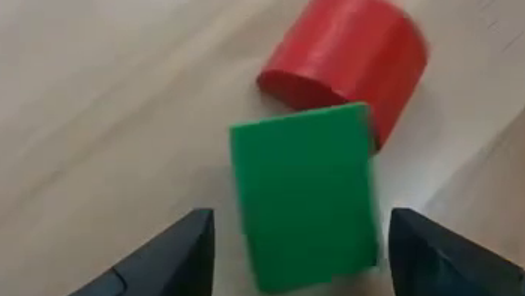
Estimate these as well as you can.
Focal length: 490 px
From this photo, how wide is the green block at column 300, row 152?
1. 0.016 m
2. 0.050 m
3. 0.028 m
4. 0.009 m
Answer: 3
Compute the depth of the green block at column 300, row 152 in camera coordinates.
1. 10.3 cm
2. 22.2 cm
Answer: 1
